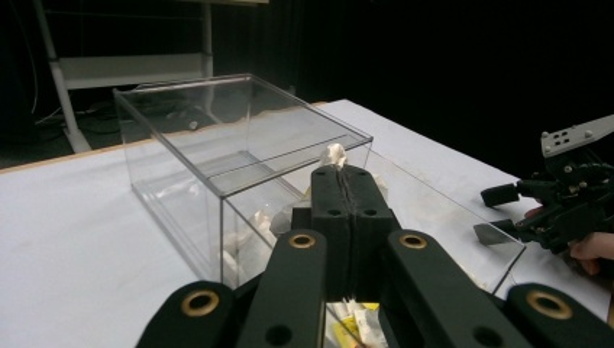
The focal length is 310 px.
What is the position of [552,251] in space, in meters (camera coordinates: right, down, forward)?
(0.250, 0.079, 0.315)

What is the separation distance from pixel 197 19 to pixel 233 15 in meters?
0.280

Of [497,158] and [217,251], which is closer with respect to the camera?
[217,251]

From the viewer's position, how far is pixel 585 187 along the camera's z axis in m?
0.296

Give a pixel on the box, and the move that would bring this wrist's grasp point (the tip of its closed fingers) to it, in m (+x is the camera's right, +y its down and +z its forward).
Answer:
(217, 131), offset (-0.118, -0.059, 0.272)

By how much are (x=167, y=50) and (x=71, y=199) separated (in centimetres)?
161.1

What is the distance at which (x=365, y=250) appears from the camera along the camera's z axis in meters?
0.079

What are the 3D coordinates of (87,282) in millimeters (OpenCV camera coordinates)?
(-170, 84, 242)

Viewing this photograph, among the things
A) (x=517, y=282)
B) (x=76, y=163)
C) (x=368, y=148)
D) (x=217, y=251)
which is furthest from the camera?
(x=76, y=163)

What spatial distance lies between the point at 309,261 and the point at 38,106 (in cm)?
191.9

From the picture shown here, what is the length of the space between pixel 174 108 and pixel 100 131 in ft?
5.183

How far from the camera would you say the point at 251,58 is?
209.7cm

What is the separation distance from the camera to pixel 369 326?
184 millimetres

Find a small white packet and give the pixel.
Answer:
(333,154)

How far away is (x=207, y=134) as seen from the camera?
37.8 centimetres

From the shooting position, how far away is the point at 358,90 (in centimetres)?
135.9

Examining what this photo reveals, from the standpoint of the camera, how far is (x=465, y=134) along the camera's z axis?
1.017 m

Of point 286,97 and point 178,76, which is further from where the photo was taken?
point 178,76

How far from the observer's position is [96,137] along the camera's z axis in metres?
1.557
